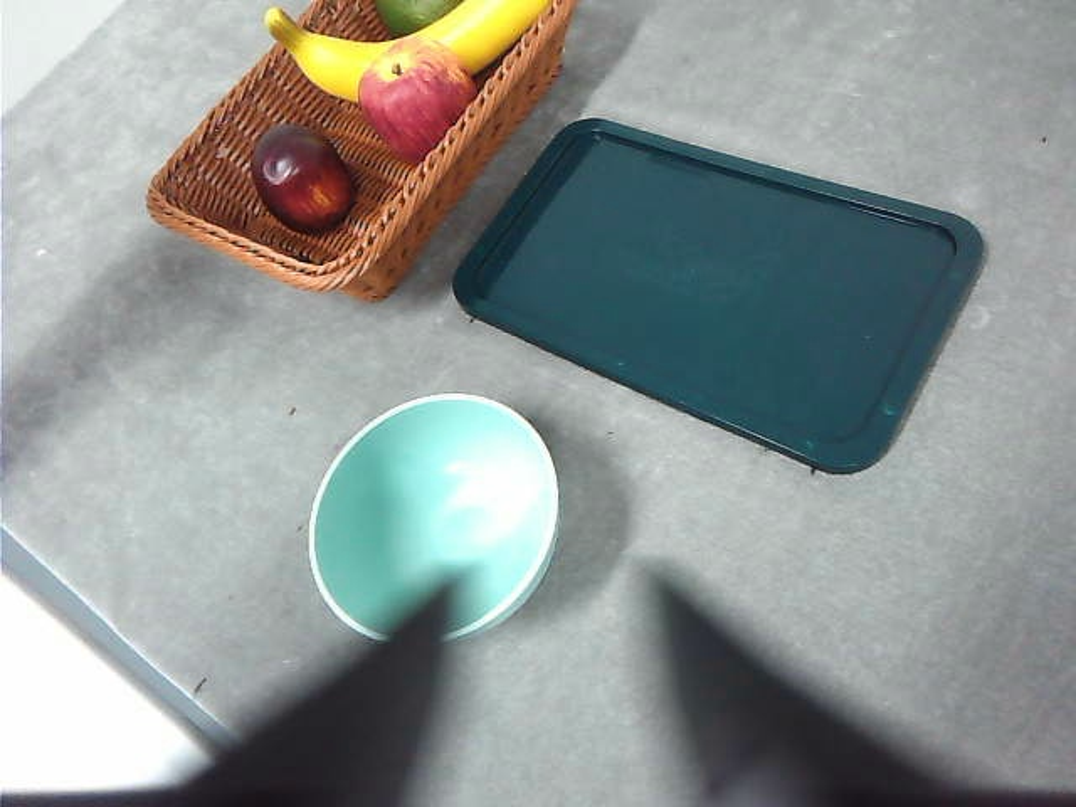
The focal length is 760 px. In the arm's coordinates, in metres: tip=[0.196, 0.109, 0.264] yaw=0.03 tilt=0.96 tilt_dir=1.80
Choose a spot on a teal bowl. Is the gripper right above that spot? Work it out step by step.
Teal bowl: pixel (439, 496)
Where the gripper would land: (706, 766)
Error right in the picture: about -0.126 m
Error up in the picture: about 0.132 m
Picture right, in the arm's axes = (cos(yaw), sin(yaw)) = (cos(0.03), sin(0.03)) = (1.000, 0.030)
Picture up, in the arm's axes = (-sin(yaw), cos(yaw)) = (-0.030, 1.000)
Move = error right * picture right + error up * picture up = -0.126 * (1.000, 0.030) + 0.132 * (-0.030, 1.000) = (-0.130, 0.128) m
Target = tip + move = (0.196, 0.109) + (-0.130, 0.128) = (0.066, 0.237) m
Distance to move = sqrt((-0.130)^2 + 0.128^2) = 0.182 m
Lined up (within 0.02 m)? 0.182 >= 0.02, so no
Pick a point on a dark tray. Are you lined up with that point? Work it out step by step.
Dark tray: pixel (779, 303)
Where the gripper would land: (706, 766)
Error right in the picture: about 0.064 m
Error up in the picture: about 0.224 m
Picture right, in the arm's axes = (cos(yaw), sin(yaw)) = (cos(0.03), sin(0.03)) = (1.000, 0.030)
Picture up, in the arm's axes = (-sin(yaw), cos(yaw)) = (-0.030, 1.000)
Move = error right * picture right + error up * picture up = 0.064 * (1.000, 0.030) + 0.224 * (-0.030, 1.000) = (0.057, 0.226) m
Target = tip + move = (0.196, 0.109) + (0.057, 0.226) = (0.253, 0.335) m
Distance to move = sqrt(0.057^2 + 0.226^2) = 0.233 m
Lined up (within 0.02 m)? 0.233 >= 0.02, so no
